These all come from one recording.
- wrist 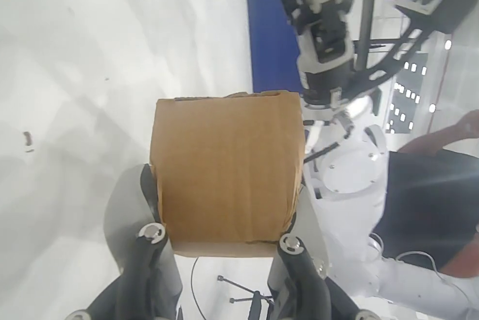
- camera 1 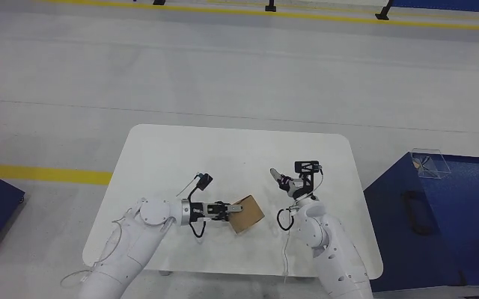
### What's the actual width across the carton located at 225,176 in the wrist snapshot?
7.4 cm.

